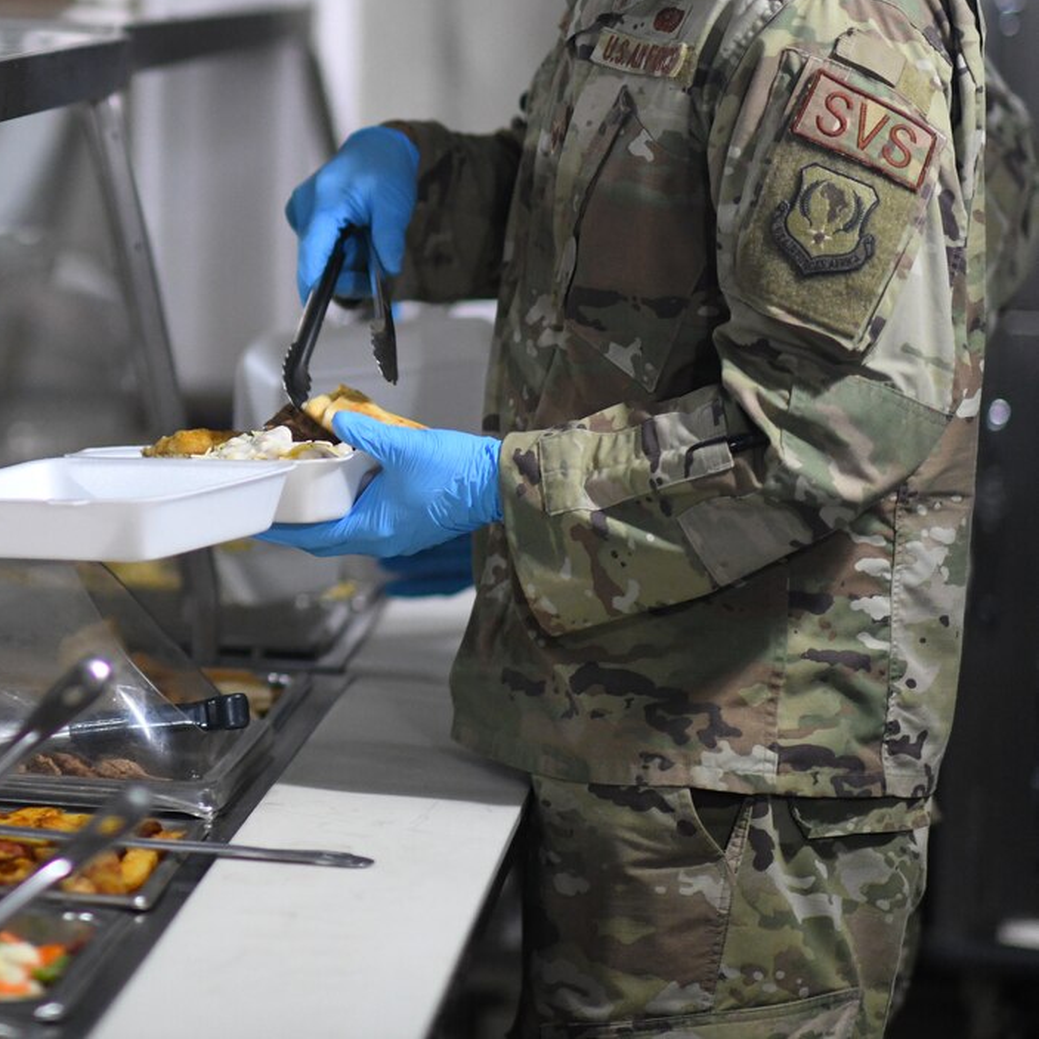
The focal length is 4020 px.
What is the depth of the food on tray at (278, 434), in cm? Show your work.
Edge pixels: (144, 455), (421, 425)
True size ≈ 15.9 cm
Size in pixels = sqrt((421 - 144)^2 + (455 - 425)^2) = 279 px
Distance = focal length * true size / size in pixels = 4020 * 15.9 / 279 = 229.1 cm
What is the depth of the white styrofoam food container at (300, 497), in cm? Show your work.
Edge pixels: (85, 458), (370, 460)
True size ≈ 15.9 cm
Size in pixels = sqrt((370 - 85)^2 + (460 - 458)^2) = 285 px
Distance = focal length * true size / size in pixels = 4020 * 15.9 / 285 = 224.3 cm
